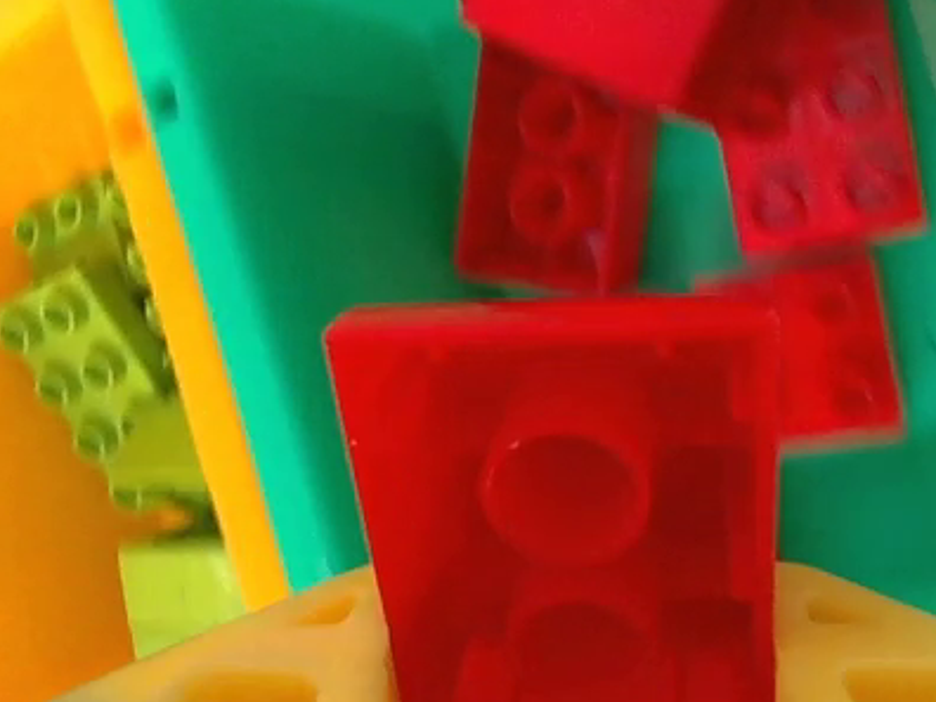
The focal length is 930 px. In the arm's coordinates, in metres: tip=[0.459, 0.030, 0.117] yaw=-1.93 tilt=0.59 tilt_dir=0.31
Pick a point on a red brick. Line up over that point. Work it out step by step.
Red brick: at (563, 549)
Spot straight below the gripper: (585, 618)
Gap right in the image ≈ 0.007 m (measured parallel to the ground, though from here the point appears left of the landing spot)
Gap up in the image ≈ 0.015 m
Image right, in the arm's axes = (cos(yaw), sin(yaw)) = (cos(-1.93), sin(-1.93)) = (-0.352, -0.936)
Image up, in the arm's axes = (-sin(yaw), cos(yaw)) = (0.936, -0.352)
Move = gap right × image right + gap up × image up = 0.007 × (-0.352, -0.936) + 0.015 × (0.936, -0.352) = (0.012, -0.012) m
New position = tip + move = (0.459, 0.030) + (0.012, -0.012) = (0.471, 0.018) m
Length of the move = √(0.012² + (-0.012)²) = 0.017 m
Lined up already (within 0.02 m)? 0.017 < 0.02, so yes
